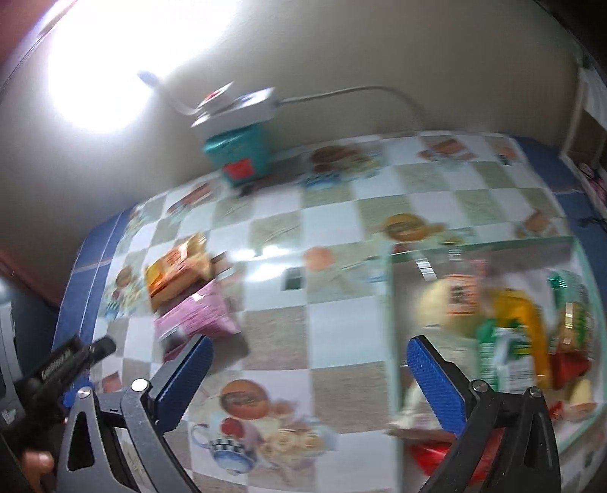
1. Is it more than 10 in from the camera to the tray seen at 391,296?
No.
2. Which is farther away in this picture, point 329,441 or point 224,182?
Of point 329,441 and point 224,182, the one with the larger depth is point 224,182.
3. From the camera, how far is point 401,120 in inches?
Along the camera's viewing axis, point 401,120 is 12.3 in out.
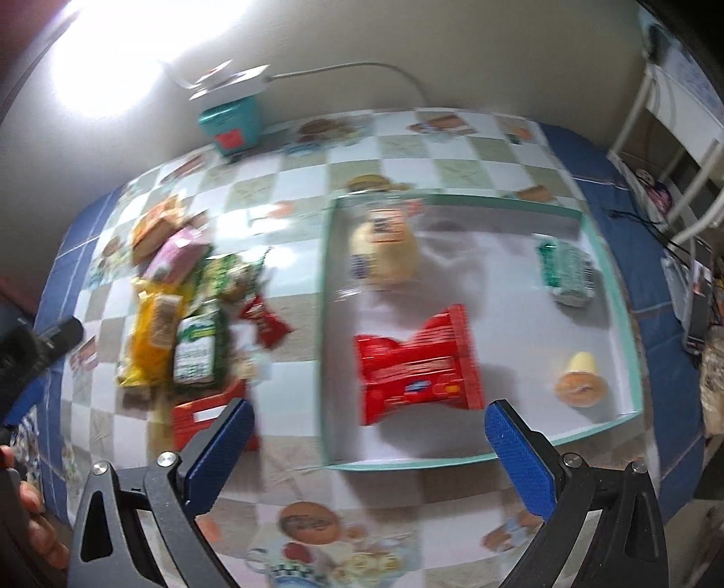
4. Is it more than 20 in from the camera to point 353,388?
No.
5. Which is farther away in this picture, point 485,211 or point 172,324?
Of point 485,211 and point 172,324, the one with the larger depth is point 485,211.
6. From the camera, how far is point 387,121 in inches?
Along the camera's viewing axis, point 387,121 is 13.3 in out.
